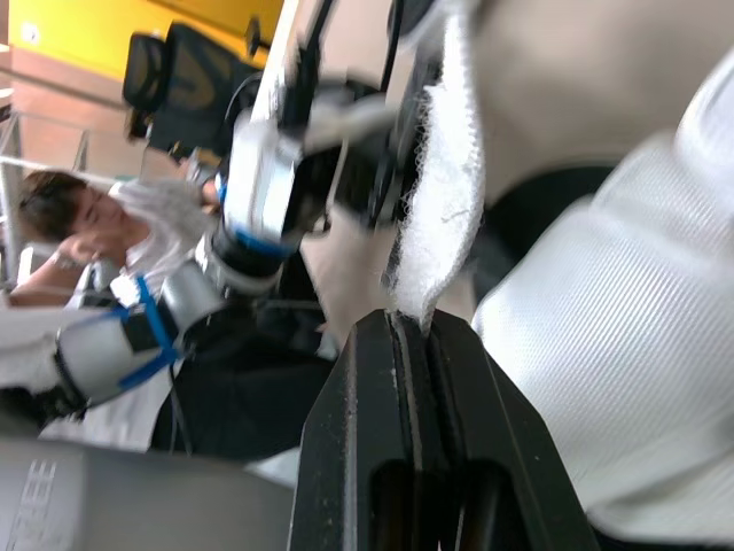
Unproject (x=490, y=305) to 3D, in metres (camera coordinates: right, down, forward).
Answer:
(0.051, 0.010, 0.188)

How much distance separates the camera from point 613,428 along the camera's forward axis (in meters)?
0.12

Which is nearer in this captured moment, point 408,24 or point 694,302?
point 694,302

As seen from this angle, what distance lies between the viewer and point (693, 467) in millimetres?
112

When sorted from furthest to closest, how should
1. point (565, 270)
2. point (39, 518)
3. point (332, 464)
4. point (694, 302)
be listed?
point (39, 518), point (565, 270), point (694, 302), point (332, 464)

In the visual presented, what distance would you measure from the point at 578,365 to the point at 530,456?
8.3 centimetres

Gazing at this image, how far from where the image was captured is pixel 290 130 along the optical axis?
0.19m

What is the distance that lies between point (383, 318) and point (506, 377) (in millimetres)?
23

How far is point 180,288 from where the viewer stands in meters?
0.35

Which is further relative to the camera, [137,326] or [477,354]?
[137,326]

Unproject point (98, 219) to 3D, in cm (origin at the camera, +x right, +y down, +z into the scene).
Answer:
(-63.7, -14.5, 105.0)

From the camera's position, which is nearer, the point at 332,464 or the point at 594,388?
the point at 332,464

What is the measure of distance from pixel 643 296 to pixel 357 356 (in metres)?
0.09

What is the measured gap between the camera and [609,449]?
0.12 metres

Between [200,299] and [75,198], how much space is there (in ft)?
2.92

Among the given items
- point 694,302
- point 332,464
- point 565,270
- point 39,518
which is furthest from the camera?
point 39,518

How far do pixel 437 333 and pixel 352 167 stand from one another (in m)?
0.16

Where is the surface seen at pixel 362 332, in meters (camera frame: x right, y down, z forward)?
(-0.001, 0.009, 0.076)

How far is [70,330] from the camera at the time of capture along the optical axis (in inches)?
13.76

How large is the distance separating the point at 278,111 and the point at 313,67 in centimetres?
2.5

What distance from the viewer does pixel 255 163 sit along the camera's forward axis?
0.19 m

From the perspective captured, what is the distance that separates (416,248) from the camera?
3.31 inches

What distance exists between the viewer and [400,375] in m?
0.07
